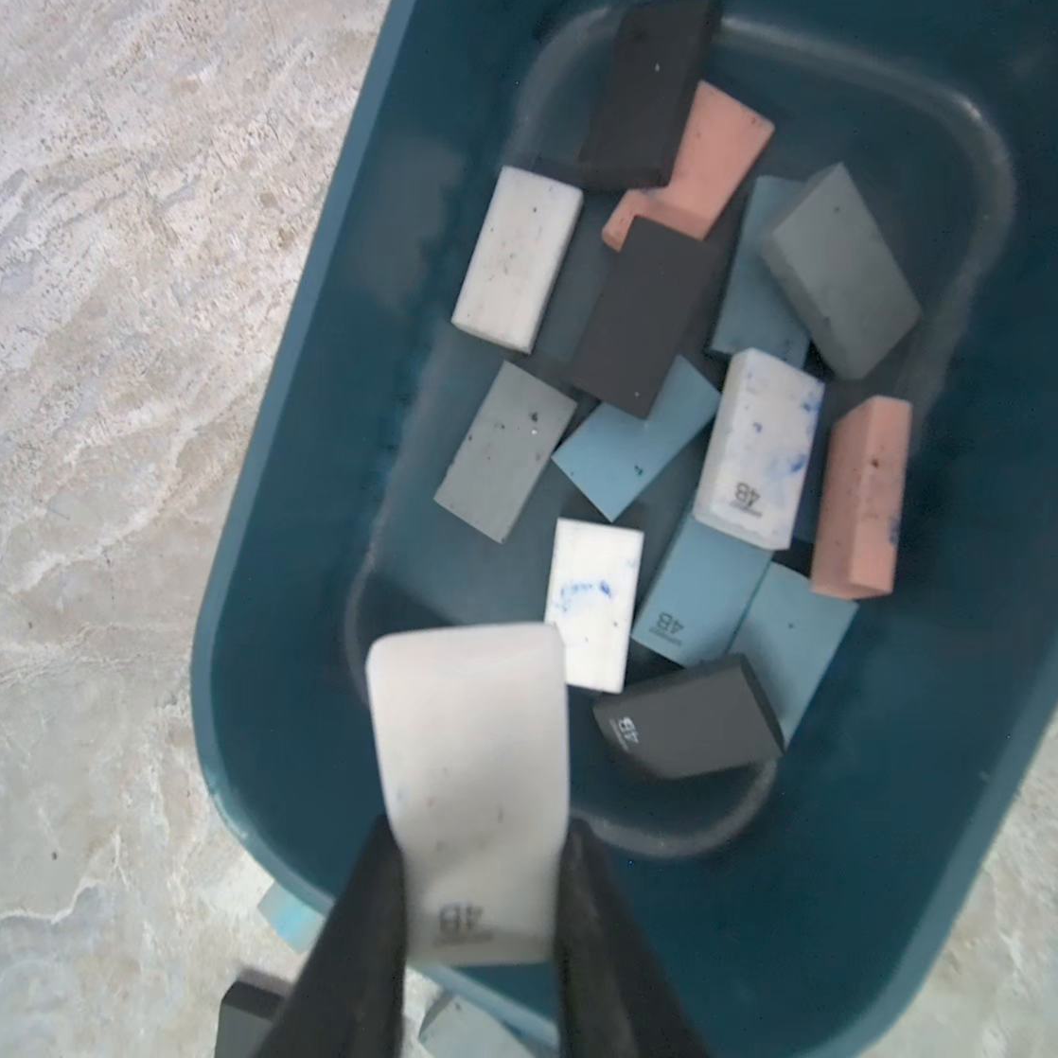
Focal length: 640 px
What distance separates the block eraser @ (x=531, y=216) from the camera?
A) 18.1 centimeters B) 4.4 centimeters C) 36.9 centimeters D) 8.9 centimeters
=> A
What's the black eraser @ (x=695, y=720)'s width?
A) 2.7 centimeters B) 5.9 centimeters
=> A
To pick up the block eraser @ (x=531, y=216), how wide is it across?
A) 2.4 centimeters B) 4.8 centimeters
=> A
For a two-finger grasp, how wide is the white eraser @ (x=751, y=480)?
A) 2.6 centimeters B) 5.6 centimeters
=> A
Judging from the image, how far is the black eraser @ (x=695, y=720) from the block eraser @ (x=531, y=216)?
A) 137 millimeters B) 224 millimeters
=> A
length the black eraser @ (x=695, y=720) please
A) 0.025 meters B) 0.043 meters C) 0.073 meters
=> B
